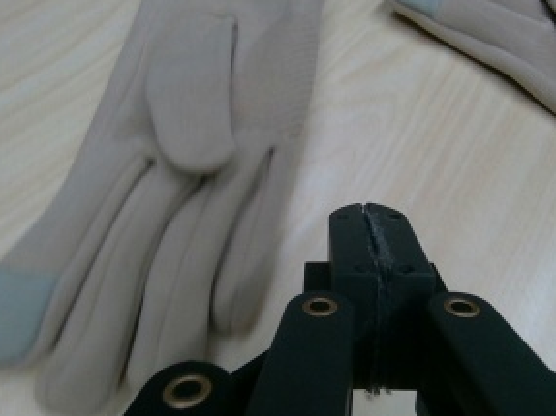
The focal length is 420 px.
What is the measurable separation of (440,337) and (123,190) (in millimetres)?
120

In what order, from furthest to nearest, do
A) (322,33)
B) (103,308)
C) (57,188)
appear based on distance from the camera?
(322,33) → (57,188) → (103,308)

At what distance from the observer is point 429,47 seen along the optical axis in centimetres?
21.0

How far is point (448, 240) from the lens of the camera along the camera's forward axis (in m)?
0.16

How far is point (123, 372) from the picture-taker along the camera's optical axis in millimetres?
134

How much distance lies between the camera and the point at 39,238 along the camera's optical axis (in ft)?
0.45

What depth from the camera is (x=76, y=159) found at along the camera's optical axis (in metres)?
0.17

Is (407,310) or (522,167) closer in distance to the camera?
(407,310)

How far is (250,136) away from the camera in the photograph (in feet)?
0.57

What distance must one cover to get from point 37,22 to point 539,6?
24.2 cm

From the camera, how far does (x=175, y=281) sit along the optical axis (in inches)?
5.38

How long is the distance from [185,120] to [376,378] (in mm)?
119

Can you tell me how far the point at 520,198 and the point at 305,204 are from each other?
3.57 inches

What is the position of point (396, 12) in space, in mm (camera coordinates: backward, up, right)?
(-223, 106, 64)

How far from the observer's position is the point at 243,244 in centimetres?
14.6

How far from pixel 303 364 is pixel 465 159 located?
0.484 feet

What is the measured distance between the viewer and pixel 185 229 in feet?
0.47

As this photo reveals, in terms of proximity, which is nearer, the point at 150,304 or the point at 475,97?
the point at 150,304

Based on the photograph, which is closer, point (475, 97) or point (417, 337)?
point (417, 337)

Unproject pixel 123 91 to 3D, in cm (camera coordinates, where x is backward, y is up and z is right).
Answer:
(-19.1, 5.0, -6.6)

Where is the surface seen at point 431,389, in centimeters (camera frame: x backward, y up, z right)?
(-7.1, -3.2, 2.7)

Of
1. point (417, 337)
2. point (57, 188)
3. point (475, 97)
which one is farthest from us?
point (475, 97)

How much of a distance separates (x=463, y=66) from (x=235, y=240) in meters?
0.15
